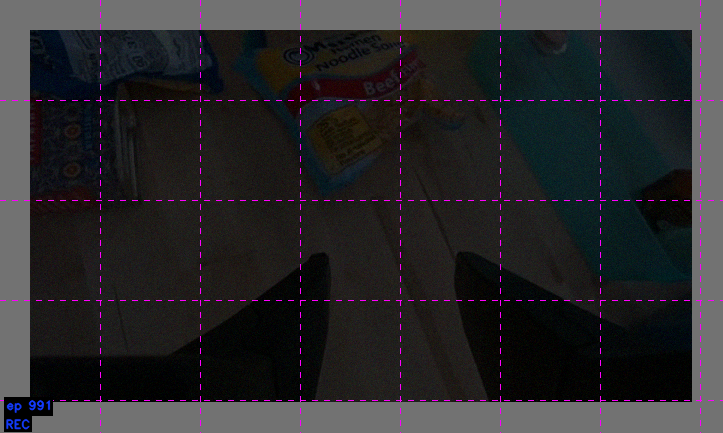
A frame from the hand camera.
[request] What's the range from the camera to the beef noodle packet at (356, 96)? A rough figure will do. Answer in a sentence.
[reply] Relative to the camera, the beef noodle packet at (356, 96) sits at a depth of 250 mm.
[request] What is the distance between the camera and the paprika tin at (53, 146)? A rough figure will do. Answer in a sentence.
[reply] The paprika tin at (53, 146) has a depth from the camera of 191 mm.
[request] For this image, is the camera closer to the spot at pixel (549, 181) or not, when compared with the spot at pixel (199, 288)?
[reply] no
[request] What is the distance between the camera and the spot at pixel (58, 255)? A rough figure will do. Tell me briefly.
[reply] The spot at pixel (58, 255) sits 215 mm from the camera.
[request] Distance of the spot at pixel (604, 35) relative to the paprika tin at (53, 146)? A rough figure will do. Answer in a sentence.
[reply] A straight line from the paprika tin at (53, 146) to the spot at pixel (604, 35) would be 488 mm long.
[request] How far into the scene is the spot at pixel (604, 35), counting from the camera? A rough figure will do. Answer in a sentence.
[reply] Looking through the camera, the spot at pixel (604, 35) is about 406 mm away.
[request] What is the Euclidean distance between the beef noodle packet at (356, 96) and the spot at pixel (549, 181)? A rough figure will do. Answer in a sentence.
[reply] A straight line from the beef noodle packet at (356, 96) to the spot at pixel (549, 181) would be 182 mm long.
